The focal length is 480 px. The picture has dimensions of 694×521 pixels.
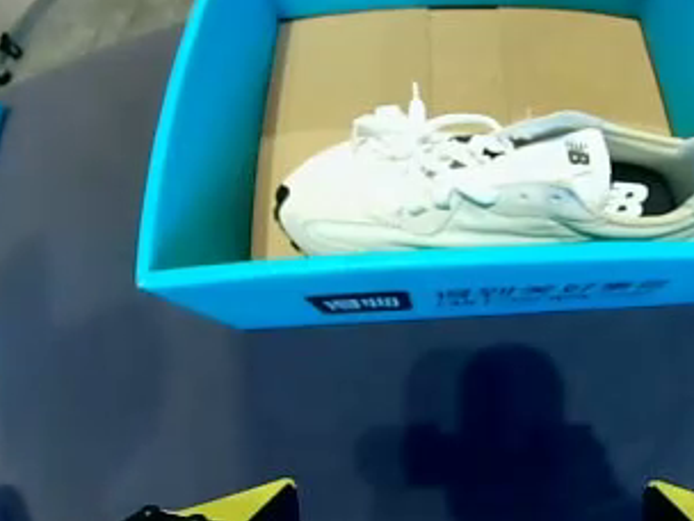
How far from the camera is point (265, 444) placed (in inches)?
13.15

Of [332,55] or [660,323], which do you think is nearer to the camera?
[660,323]

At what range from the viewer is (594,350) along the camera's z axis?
1.008ft

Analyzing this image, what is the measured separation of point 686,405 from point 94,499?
1.642 ft

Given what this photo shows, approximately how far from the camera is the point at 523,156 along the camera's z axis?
251 mm

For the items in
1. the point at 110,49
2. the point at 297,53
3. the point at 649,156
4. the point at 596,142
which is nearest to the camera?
the point at 596,142

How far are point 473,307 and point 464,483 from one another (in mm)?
124

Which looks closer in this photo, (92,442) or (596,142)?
(596,142)

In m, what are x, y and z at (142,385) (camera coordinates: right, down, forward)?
(-0.175, 0.095, 0.366)

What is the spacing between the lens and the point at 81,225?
424 mm

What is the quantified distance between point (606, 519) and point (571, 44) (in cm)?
40.7

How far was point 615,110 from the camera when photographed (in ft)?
1.156

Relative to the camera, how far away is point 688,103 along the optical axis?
0.307 m

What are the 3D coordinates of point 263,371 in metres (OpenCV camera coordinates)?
(-0.064, 0.080, 0.349)

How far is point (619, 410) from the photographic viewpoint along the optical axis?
0.291 meters

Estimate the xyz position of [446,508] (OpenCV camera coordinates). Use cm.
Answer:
(6.2, 17.2, 29.7)

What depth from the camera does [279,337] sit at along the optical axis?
35.4cm

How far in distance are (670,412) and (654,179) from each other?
17.5cm

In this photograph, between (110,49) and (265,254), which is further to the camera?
(110,49)

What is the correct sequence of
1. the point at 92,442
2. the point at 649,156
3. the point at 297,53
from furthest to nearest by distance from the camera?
the point at 297,53 > the point at 92,442 > the point at 649,156

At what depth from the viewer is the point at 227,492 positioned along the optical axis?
33.0 cm

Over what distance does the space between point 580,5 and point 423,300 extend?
33.8cm

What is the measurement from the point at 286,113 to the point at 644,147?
28.2 cm
